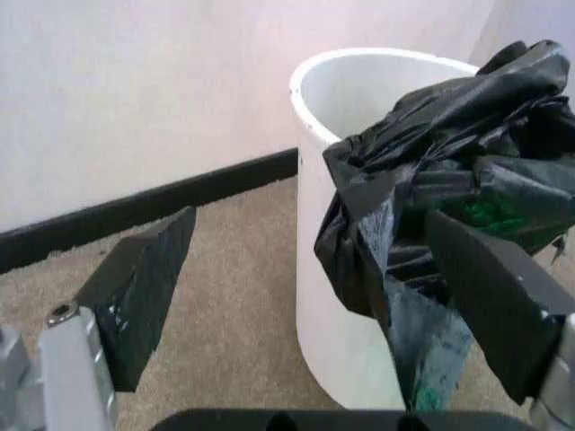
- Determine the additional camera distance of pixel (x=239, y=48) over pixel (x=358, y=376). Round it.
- 19 centimeters
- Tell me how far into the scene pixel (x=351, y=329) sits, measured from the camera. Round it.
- 30 centimeters
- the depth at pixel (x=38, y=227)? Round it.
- 46 centimeters
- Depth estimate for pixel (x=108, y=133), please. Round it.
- 46 centimeters
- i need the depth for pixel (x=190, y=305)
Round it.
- 45 centimeters
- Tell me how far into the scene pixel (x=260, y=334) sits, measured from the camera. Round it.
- 43 centimeters
